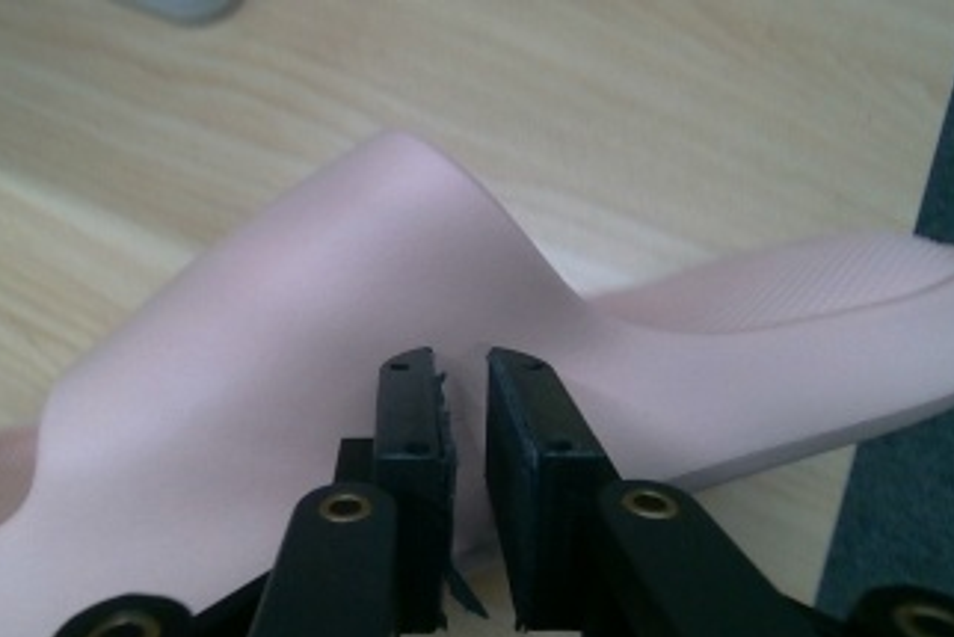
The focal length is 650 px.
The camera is 205 millimetres above the tabletop.
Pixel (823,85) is 0 millimetres above the tabletop.
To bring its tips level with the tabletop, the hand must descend 96 millimetres.
